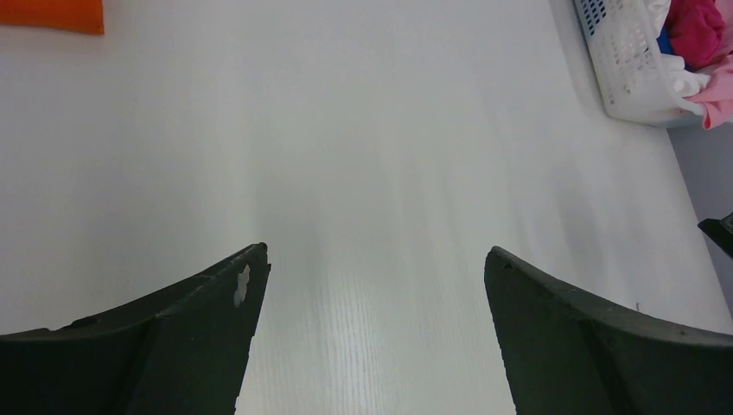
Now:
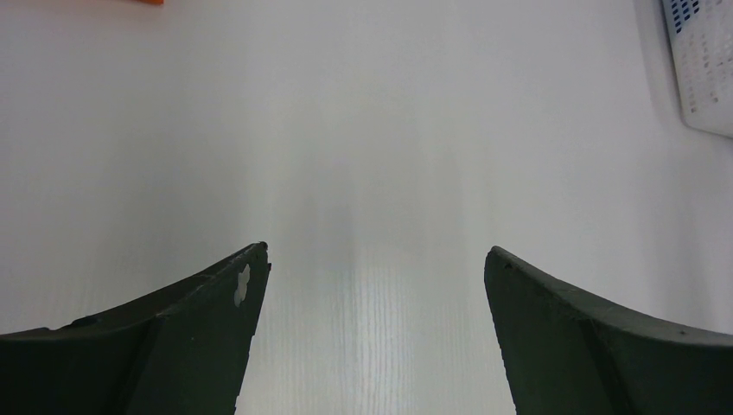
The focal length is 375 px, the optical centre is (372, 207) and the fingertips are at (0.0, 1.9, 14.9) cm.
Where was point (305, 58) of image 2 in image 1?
[251, 75]
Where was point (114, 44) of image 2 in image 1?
[56, 73]
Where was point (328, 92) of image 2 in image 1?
[276, 105]
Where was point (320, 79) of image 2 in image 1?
[267, 93]
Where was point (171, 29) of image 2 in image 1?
[114, 56]
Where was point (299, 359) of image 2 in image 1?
[266, 361]
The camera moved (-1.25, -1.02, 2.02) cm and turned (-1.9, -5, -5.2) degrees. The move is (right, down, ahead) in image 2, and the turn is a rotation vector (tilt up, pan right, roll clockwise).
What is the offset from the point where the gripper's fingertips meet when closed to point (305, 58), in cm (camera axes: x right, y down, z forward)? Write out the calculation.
In image 1: (251, 75)
Lens distortion: small
Without the rotation = (251, 75) rotated by (1.9, 5, 5.2) degrees = (298, 55)
Shift in x = 298 - 305 = -7 px, too small to triangulate
Depth by eye ~ 31.8 cm
Right of the camera = (x - centre x) * depth / focal length = (305 - 372) * 31.8 / 375 = -5.7 cm
Down from the camera = (y - centre y) * depth / focal length = (58 - 207) * 31.8 / 375 = -12.6 cm
From the fingertips = (right, down, depth) - fingertips = (-5.7, -12.6, 31.8) - (0.0, 1.9, 14.9) = (-5.7, -14.5, 16.9) cm
Between the fingers? no
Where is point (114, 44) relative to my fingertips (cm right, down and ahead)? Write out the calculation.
In image 1: (56, 73)
Lens distortion: small
Without the rotation = (56, 73) rotated by (1.9, 5, 5.2) degrees = (117, 43)
Shift in x = 117 - 114 = 3 px, too small to triangulate
Depth by eye ~ 26.2 cm
Right of the camera ~ -18.3 cm
Down from the camera ~ -11.6 cm
From the fingertips = (right, down, depth) - fingertips = (-18.3, -11.6, 26.2) - (0.0, 1.9, 14.9) = (-18.3, -13.5, 11.3) cm
Between the fingers? no
